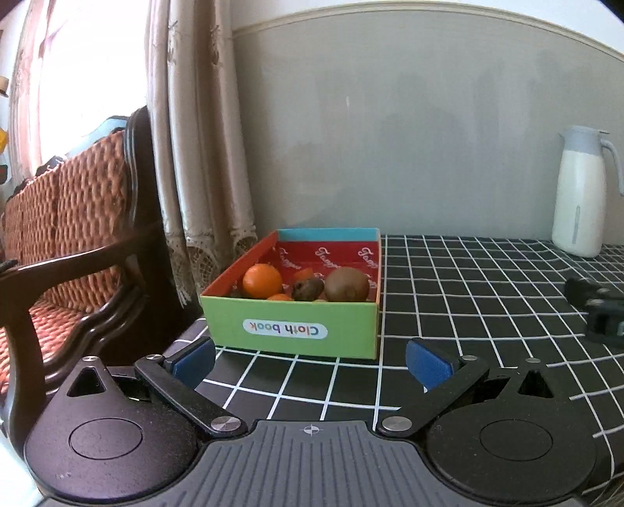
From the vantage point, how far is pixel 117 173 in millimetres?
609

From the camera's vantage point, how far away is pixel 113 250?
1.683 ft

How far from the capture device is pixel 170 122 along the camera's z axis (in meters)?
0.51

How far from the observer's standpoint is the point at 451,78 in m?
0.47

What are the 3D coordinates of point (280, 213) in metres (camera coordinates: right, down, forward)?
(-0.067, -0.129, 0.690)

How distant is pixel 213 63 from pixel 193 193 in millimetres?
310

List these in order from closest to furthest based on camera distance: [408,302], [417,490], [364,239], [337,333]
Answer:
1. [417,490]
2. [337,333]
3. [408,302]
4. [364,239]

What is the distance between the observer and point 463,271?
404 mm

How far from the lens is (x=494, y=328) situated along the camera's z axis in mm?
260

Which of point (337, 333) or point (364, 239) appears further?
point (364, 239)

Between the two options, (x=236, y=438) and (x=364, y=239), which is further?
(x=364, y=239)

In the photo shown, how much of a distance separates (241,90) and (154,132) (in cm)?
23.3

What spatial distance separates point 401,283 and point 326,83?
1.515 feet

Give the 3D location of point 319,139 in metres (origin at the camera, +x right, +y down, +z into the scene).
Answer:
(0.024, -0.282, 0.600)

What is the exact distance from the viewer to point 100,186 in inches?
24.91

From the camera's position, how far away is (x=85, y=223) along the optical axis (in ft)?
2.18

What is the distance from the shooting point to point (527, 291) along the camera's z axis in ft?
1.04

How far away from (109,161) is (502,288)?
91.1 centimetres

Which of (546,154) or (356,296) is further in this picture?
(546,154)

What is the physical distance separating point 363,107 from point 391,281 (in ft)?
1.28

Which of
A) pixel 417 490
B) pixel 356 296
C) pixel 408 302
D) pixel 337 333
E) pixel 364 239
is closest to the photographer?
pixel 417 490

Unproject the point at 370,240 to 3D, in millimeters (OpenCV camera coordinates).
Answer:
(95, -41, 441)

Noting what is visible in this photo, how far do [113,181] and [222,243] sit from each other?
0.35 meters
